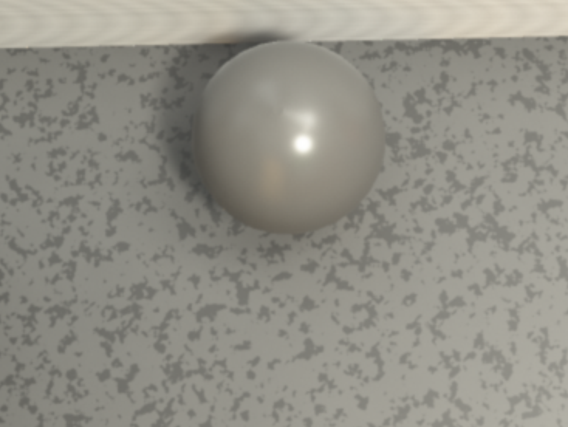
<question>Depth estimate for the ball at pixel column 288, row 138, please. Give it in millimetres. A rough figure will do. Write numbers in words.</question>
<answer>four hundred twenty-five millimetres</answer>
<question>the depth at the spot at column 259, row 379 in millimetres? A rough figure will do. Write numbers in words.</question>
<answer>four hundred sixty-seven millimetres</answer>
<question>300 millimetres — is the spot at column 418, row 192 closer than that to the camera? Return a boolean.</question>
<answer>false</answer>
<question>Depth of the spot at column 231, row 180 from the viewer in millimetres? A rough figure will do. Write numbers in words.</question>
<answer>four hundred thirty-four millimetres</answer>
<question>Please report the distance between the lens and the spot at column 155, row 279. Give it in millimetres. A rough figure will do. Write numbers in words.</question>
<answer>four hundred seventy-eight millimetres</answer>
